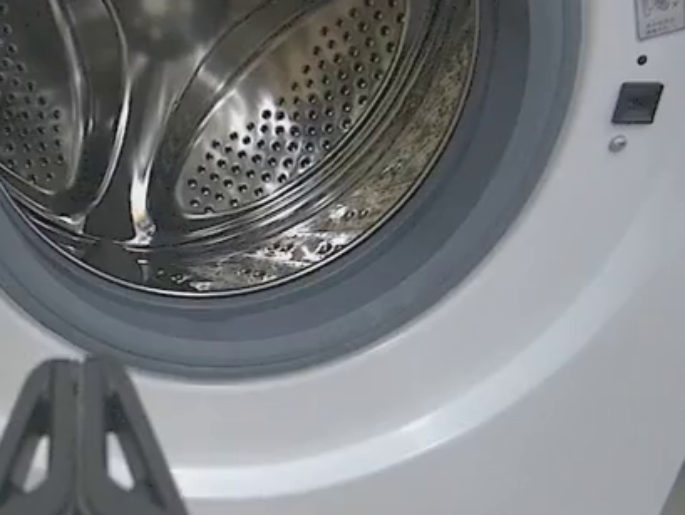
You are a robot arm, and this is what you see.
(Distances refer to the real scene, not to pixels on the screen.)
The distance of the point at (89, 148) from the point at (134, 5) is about 14.0 cm.
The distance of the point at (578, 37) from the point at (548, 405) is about 21.8 cm.
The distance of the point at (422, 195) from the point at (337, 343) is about 10.2 cm.
